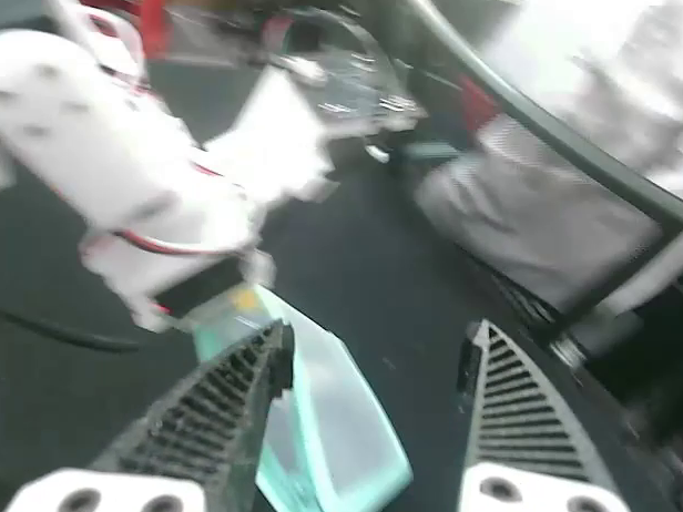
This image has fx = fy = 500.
The estimated depth of the spot at (650, 500) from the camera is 42 centimetres.
The estimated depth of the spot at (369, 153) from the camera is 59 centimetres.
The estimated depth of the spot at (61, 378) from the camera is 32 centimetres.
The estimated depth of the spot at (135, 407) from the camera is 32 centimetres.
The estimated depth of the spot at (426, 370) from the camera is 42 centimetres.
The estimated depth of the spot at (163, 389) from the camera is 33 centimetres.
The photo places the spot at (428, 360) at a depth of 43 centimetres.
